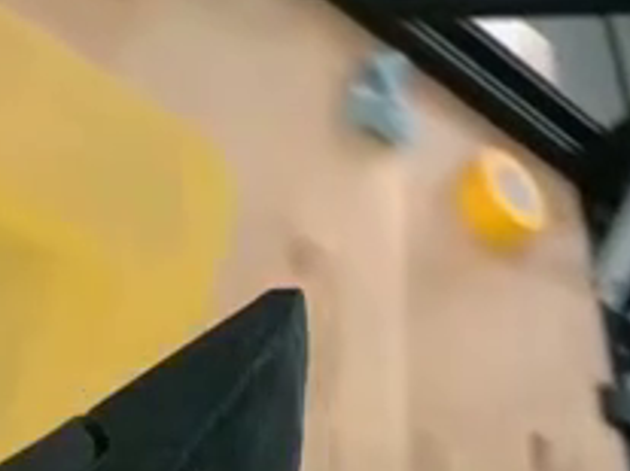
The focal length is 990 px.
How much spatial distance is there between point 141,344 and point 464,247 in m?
0.269

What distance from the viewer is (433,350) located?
517mm

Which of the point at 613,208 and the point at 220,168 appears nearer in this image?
the point at 220,168

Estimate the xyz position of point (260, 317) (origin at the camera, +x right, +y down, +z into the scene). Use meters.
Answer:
(-0.005, 0.008, 0.099)

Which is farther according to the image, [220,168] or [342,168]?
[342,168]

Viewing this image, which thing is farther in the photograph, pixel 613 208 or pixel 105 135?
pixel 613 208

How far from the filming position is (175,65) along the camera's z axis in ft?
1.615

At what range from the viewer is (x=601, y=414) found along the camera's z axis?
0.598 meters

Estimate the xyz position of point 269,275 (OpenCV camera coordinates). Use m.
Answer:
(-0.019, 0.017, 0.464)

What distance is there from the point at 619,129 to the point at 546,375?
0.228 meters

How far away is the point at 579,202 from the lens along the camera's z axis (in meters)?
0.729

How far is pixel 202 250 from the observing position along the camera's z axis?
357mm

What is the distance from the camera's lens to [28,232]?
1.267 ft

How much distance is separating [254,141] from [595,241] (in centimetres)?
31.7

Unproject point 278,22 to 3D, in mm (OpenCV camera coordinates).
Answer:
(-20, -125, 574)

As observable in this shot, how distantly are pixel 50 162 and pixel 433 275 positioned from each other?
244mm

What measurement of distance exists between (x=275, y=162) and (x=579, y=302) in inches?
10.15

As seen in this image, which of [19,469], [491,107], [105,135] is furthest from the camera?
[491,107]

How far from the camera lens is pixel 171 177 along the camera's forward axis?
378mm

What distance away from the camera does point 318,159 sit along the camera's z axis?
533mm

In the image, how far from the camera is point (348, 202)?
1.743ft

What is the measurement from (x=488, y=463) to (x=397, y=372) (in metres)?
0.069

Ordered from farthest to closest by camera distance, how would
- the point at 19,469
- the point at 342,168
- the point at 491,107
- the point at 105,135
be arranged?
the point at 491,107 → the point at 342,168 → the point at 105,135 → the point at 19,469
